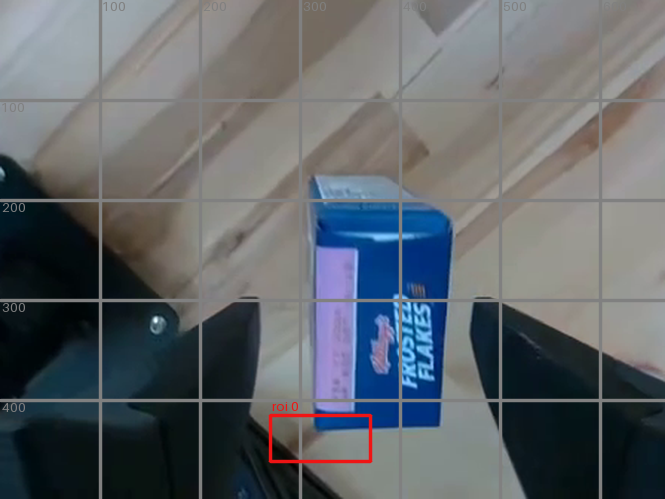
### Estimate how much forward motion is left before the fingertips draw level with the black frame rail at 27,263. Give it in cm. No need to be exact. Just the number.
12

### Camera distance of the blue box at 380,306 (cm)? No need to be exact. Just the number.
15

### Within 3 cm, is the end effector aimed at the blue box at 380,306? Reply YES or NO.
YES

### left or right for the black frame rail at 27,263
left

